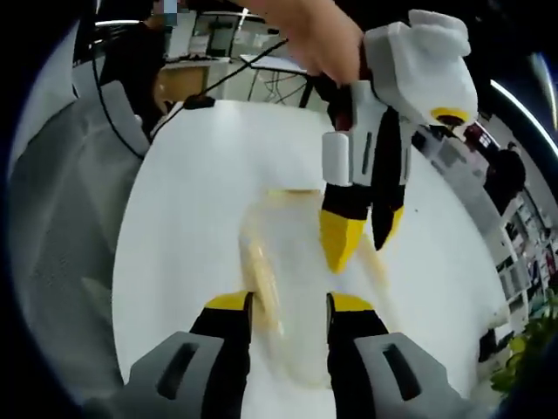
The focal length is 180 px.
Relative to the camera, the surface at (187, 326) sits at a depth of 0.136 m.
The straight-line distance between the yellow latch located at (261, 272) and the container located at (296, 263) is 0.046 m.
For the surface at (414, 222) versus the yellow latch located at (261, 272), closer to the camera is the yellow latch located at (261, 272).
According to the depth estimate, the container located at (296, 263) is 0.217 m from the camera.
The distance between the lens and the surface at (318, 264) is 0.224 m.
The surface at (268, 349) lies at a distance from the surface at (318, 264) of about 0.121 m.
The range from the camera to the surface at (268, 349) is 0.145 m.
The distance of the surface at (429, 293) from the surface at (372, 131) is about 0.310 m.
